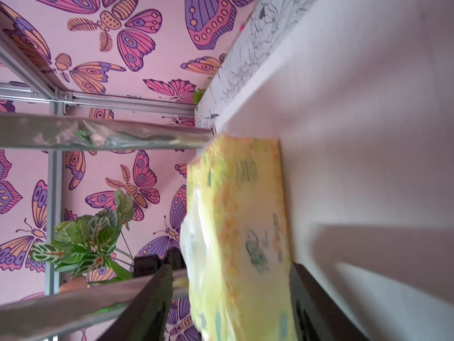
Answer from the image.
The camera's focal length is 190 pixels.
The along-axis distance from the fingertips to the pale yellow tissue pack works out to 0.013 m.
To point right at the pale yellow tissue pack, I need to shift 0.001 m to the right and 0.009 m up.
